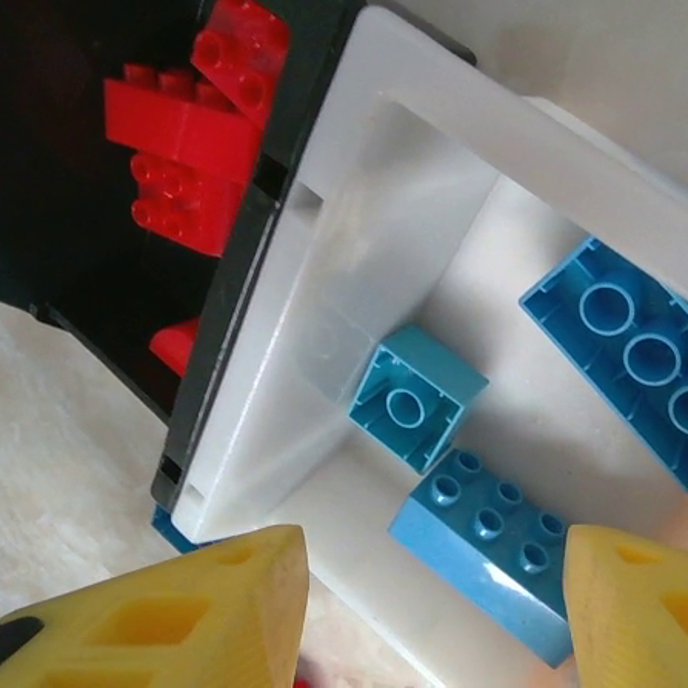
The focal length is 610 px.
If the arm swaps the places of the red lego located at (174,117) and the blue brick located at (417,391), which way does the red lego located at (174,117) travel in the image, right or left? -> Right.
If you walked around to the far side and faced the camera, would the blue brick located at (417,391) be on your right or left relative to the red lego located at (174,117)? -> Left.
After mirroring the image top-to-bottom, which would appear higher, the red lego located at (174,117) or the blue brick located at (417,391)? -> The blue brick.
